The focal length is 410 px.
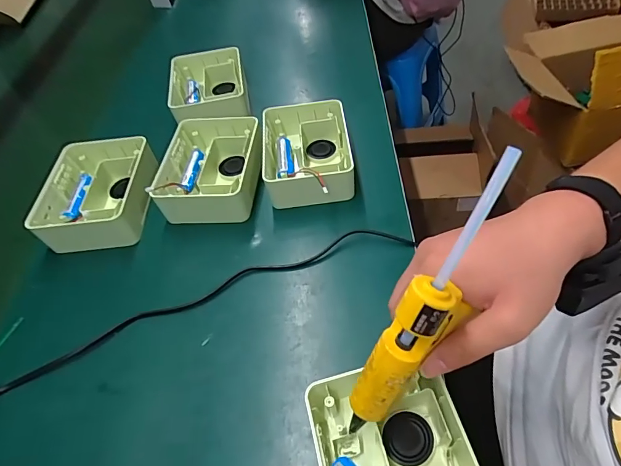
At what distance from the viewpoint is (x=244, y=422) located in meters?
0.355

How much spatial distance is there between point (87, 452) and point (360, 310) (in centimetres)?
25.8

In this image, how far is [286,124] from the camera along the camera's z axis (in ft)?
1.853

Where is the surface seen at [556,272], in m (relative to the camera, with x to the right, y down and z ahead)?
(0.167, 0.027, 0.266)

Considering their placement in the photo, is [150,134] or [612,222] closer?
[612,222]

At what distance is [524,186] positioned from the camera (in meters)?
1.063

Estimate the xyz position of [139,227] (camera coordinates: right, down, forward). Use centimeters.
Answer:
(-19.9, -0.6, 50.5)

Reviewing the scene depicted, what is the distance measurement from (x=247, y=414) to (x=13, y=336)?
26.1cm

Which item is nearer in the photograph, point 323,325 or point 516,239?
point 516,239

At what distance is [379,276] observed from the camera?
0.423 metres

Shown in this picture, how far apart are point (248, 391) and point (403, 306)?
187 millimetres

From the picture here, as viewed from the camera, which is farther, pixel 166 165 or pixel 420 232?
pixel 420 232

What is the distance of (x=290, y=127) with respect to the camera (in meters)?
0.570

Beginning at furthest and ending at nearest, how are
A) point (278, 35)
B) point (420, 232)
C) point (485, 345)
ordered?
point (420, 232), point (278, 35), point (485, 345)

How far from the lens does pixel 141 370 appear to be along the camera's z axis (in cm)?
39.5

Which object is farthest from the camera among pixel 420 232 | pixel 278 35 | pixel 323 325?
pixel 420 232

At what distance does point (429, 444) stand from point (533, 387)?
0.139 metres

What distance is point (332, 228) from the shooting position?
47.1 cm

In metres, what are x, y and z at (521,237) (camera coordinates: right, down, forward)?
(0.146, 0.003, 0.273)

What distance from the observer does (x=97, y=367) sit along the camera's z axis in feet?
1.319

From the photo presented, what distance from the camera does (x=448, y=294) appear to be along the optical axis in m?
0.242

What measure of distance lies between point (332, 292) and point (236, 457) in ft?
0.549

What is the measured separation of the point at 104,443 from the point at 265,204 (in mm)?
281
